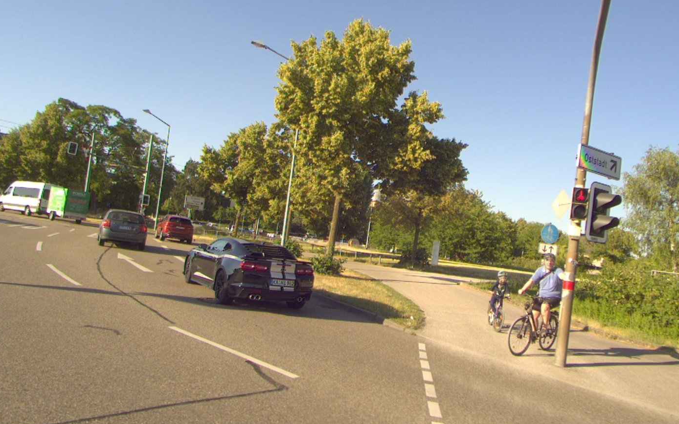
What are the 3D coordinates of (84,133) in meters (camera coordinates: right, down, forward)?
(-33.61, -9.96, 66.49)

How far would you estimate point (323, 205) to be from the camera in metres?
22.1

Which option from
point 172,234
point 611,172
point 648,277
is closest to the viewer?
point 611,172

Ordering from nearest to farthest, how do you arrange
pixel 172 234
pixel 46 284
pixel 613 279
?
pixel 46 284
pixel 613 279
pixel 172 234

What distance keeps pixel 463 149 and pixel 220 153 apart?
24.0 m

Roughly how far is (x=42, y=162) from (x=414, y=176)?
1877 inches

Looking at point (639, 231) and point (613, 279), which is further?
point (639, 231)

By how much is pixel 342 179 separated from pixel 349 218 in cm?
2327

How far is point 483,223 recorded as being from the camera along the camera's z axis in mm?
60594

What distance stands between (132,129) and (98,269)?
56.1 m

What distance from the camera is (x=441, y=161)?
19739mm

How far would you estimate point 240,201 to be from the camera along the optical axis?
125ft

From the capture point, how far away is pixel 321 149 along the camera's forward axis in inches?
669

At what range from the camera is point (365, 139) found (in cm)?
1980

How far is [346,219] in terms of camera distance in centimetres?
4090

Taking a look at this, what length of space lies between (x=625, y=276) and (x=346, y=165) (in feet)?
38.9

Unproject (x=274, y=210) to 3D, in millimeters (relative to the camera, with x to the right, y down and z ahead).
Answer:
(-4073, -97, 30955)

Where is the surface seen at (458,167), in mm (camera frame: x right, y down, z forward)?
(4668, -1663, 18689)

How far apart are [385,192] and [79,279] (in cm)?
1316

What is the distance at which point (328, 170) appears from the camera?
17866 mm

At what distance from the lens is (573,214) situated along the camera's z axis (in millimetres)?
8145

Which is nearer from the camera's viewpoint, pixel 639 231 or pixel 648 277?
pixel 648 277

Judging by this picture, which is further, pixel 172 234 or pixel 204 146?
pixel 204 146
